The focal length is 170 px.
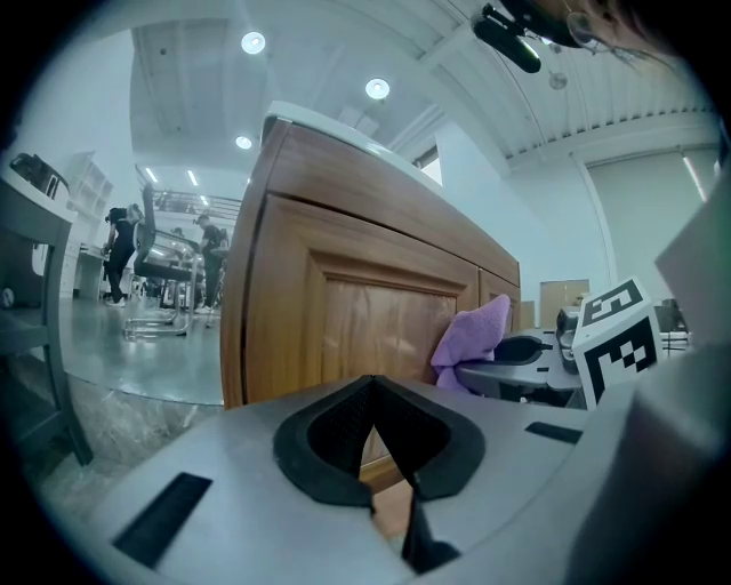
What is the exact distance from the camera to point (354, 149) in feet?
0.43

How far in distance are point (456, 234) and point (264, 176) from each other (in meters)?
0.22

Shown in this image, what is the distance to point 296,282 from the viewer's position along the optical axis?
10.7cm

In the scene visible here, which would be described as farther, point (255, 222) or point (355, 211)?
point (355, 211)

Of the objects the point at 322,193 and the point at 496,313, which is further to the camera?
the point at 496,313

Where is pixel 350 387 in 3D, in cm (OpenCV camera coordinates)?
(-1.1, 5.7, 9.4)

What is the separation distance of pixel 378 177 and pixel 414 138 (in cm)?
497.9

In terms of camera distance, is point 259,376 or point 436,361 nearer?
point 259,376

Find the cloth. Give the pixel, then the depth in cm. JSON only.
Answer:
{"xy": [473, 342], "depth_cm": 15.4}

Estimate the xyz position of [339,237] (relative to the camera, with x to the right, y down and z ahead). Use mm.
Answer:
(-21, -40, 125)

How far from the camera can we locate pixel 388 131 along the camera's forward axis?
10.856 feet

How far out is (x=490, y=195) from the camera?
2110mm

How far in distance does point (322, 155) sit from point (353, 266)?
0.313ft

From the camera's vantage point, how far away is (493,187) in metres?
2.05

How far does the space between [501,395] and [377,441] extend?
0.427 feet

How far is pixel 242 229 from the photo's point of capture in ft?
0.29

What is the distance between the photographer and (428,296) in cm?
18.1

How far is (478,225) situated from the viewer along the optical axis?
250 mm
